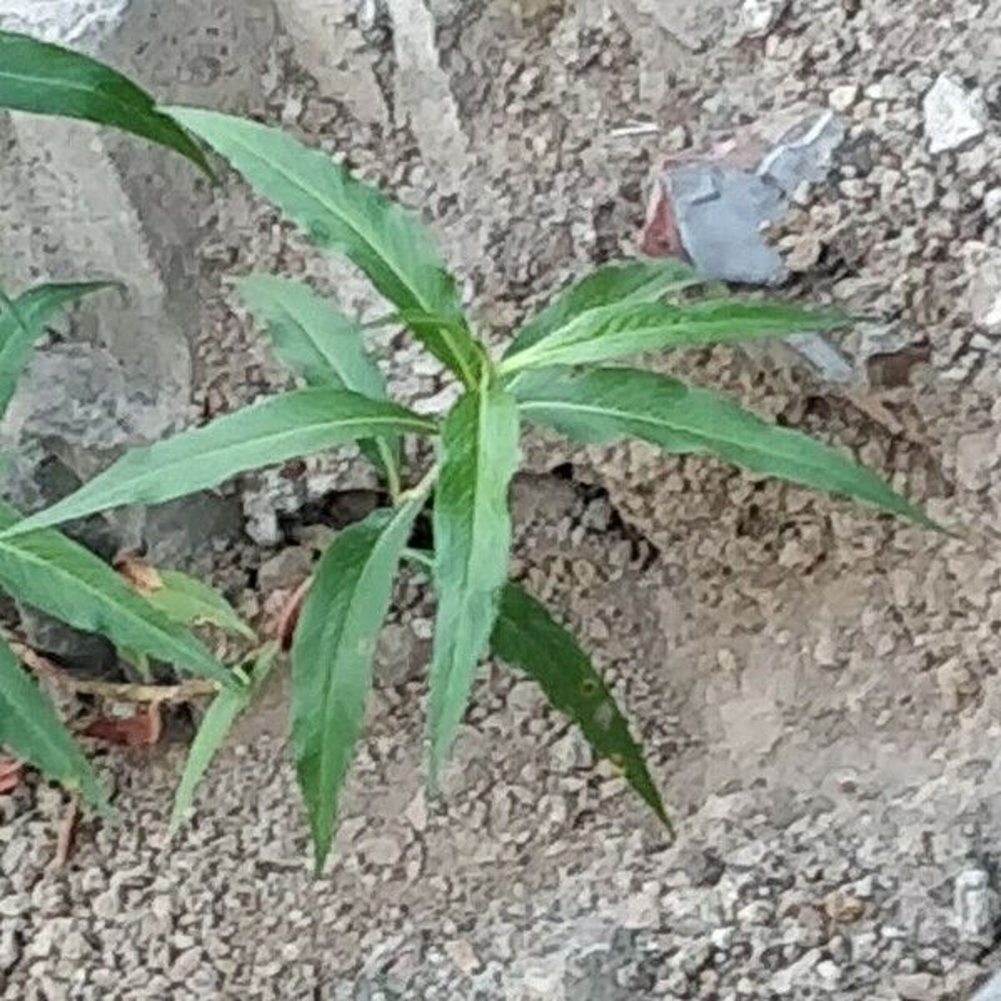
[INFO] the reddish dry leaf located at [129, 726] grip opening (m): 0.009
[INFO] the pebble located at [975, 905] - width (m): 0.009
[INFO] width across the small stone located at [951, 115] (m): 0.013
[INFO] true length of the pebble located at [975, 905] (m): 0.014
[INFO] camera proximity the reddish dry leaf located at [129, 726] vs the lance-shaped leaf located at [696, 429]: lance-shaped leaf
